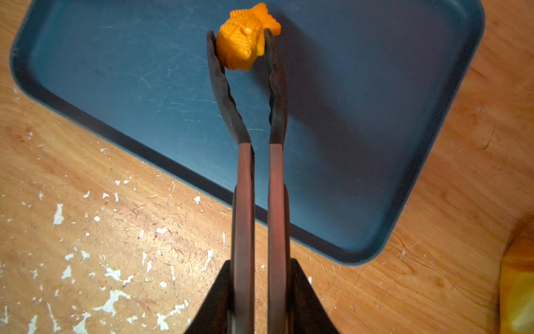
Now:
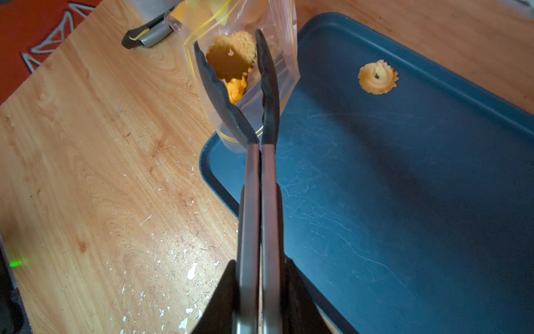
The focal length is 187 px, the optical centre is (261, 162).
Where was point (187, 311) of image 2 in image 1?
[67, 257]
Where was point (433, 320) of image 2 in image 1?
[313, 165]
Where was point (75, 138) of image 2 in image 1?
out of view
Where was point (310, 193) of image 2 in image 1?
[176, 77]
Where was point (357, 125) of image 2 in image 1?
out of view
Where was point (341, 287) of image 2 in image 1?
[229, 166]
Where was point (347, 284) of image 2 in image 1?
[234, 161]
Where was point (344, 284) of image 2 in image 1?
[231, 163]
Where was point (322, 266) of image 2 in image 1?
[206, 153]
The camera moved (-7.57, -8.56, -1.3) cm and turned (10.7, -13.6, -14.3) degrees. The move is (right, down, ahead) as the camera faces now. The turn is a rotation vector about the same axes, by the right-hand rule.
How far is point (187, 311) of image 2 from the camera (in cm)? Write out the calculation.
In image 1: (67, 257)
Lens distortion: small, but non-square pixels can throw off triangulation
Depth ~ 22.3 cm
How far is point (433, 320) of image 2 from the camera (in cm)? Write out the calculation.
In image 1: (313, 165)
Lens distortion: small, but non-square pixels can throw off triangulation
Depth ~ 17.5 cm
